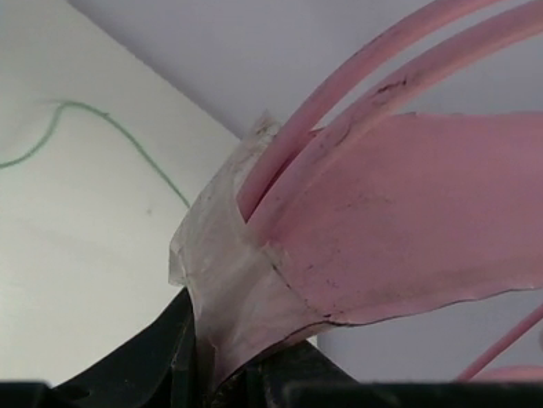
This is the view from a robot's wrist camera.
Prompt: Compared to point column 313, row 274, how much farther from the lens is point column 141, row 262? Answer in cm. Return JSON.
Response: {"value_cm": 48.4}

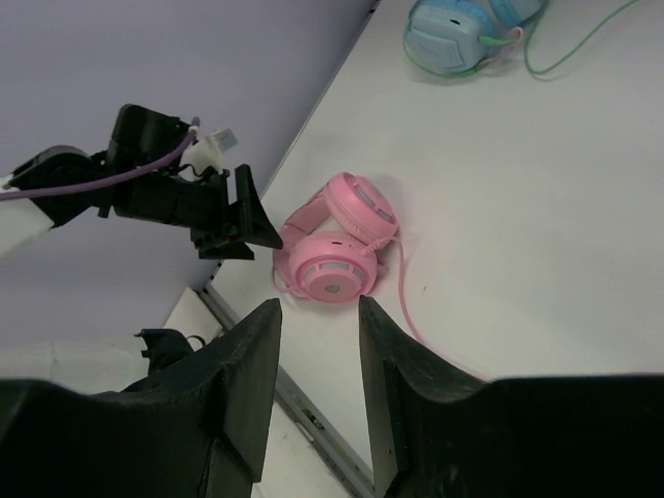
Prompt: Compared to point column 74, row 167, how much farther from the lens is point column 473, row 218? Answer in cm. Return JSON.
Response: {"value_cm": 6.6}

